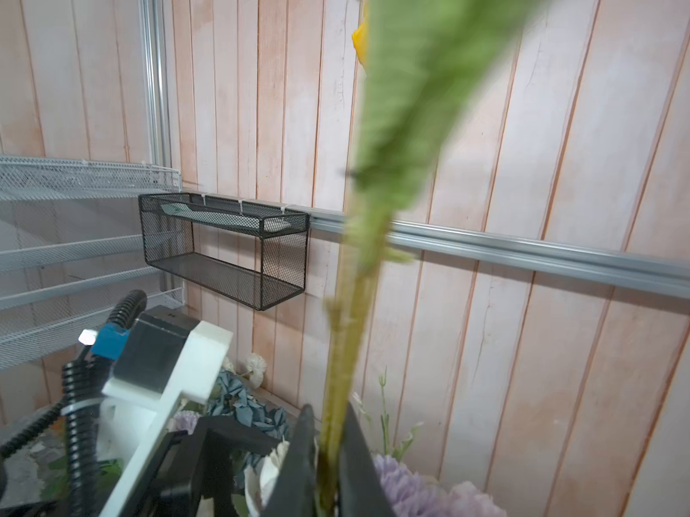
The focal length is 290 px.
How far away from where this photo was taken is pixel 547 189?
1.215 ft

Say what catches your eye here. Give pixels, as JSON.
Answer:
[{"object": "poppy stem", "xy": [360, 277]}]

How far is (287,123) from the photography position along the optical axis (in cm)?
52.6

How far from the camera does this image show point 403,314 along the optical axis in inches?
19.00

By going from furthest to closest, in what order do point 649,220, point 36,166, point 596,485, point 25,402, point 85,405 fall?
point 25,402
point 36,166
point 596,485
point 649,220
point 85,405

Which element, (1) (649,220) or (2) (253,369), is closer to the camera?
(1) (649,220)

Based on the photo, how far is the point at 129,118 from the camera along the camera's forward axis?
24.10 inches

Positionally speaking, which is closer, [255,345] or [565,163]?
[565,163]

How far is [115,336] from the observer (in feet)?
0.440

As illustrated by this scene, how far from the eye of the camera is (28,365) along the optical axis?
537 millimetres

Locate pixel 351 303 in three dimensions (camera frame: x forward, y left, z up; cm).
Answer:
(6.6, -0.1, -0.9)

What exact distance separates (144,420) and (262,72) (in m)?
0.572

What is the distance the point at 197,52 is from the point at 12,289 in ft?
1.815

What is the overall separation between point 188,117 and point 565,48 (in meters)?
0.684

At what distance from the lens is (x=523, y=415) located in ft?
1.383

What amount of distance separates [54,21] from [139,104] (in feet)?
0.565

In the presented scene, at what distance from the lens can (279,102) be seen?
527 millimetres

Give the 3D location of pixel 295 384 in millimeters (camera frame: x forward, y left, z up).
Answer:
(616, 109, -253)
